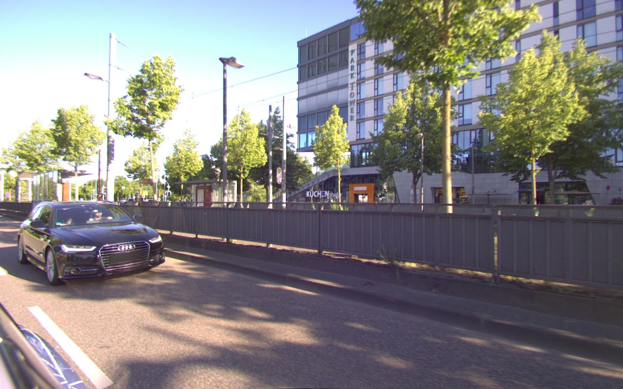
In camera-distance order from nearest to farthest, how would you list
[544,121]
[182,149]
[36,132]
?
[544,121], [36,132], [182,149]

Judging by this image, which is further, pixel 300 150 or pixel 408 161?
pixel 300 150

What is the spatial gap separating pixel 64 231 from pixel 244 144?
19.9m

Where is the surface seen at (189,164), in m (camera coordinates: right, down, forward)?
(-11.93, -2.83, 32.87)

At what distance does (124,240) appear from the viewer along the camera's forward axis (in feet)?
22.2

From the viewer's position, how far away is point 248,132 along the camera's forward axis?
26681mm

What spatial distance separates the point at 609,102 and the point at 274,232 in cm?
2394

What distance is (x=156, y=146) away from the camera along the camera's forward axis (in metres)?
11.8

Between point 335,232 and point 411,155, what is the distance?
23.7 meters

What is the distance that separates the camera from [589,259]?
3489 mm

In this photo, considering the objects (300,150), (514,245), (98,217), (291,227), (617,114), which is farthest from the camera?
(300,150)

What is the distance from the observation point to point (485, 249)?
4.14m

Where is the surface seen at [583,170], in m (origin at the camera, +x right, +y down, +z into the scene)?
(19.08, -1.55, 22.30)

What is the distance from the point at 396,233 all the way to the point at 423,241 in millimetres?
414

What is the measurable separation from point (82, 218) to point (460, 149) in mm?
26543

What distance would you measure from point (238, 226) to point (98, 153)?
52.7ft

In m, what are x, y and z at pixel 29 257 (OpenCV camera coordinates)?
(-5.97, 1.35, 6.97)

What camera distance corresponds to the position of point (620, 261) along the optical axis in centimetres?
332

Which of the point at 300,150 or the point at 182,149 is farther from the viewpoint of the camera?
the point at 300,150

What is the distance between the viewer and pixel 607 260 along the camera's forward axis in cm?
339

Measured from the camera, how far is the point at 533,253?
12.5 ft

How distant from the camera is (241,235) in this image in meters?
7.38

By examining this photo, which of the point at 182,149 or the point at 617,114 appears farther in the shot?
the point at 182,149
